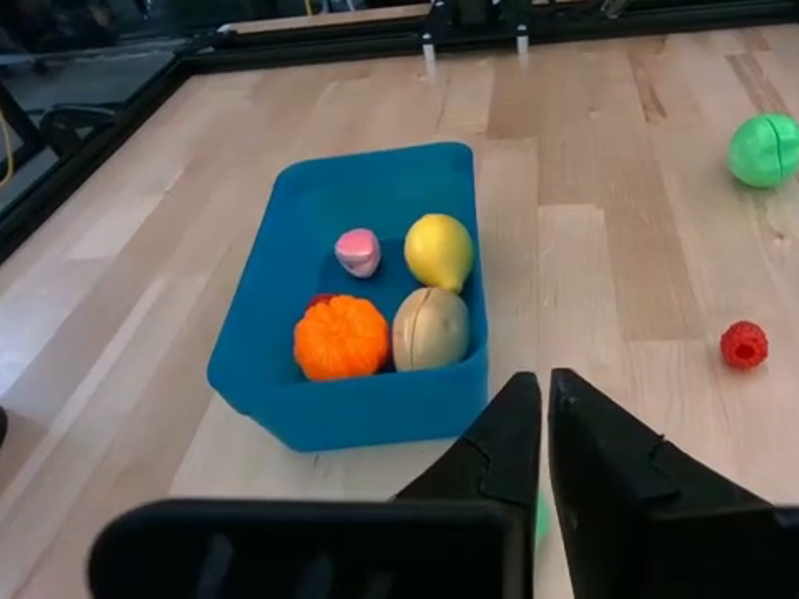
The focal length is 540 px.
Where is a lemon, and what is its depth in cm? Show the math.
Pixel: (436, 238)
Edges: (406, 242), (472, 259)
Span in pixels = sqrt((472 - 406)^2 + (259 - 242)^2) = 68 px
Actual span: about 4.2 cm
Depth = focal length * actual span / span in pixels = 540 * 4.2 / 68 = 33.4 cm
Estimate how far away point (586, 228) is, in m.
0.379
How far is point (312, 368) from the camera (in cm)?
27.9
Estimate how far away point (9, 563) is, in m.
0.254
